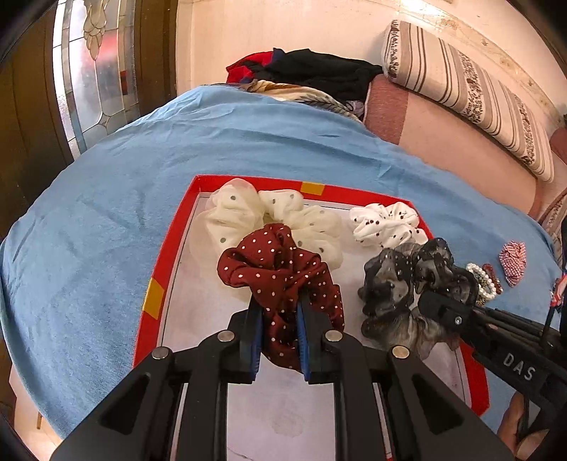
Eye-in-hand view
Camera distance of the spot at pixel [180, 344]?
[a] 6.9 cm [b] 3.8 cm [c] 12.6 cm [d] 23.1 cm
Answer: [c] 12.6 cm
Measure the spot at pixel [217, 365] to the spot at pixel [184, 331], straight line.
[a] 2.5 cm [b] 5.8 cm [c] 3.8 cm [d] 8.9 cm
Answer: [d] 8.9 cm
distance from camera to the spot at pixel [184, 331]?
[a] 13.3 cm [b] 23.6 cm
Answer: [a] 13.3 cm
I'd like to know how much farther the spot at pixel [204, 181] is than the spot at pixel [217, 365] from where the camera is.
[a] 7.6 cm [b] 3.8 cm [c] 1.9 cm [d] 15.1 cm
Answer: [d] 15.1 cm
